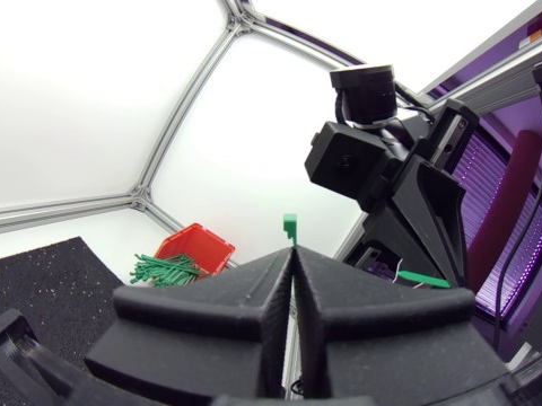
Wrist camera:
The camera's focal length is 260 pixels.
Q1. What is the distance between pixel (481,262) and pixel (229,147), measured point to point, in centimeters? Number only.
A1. 228.0

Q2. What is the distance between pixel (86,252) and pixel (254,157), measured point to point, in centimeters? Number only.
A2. 56.6

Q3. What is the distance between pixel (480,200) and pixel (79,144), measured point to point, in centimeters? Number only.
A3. 332.3

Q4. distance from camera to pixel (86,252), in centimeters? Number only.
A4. 47.7

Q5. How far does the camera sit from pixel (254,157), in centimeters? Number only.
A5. 80.2

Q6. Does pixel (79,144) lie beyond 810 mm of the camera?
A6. No.

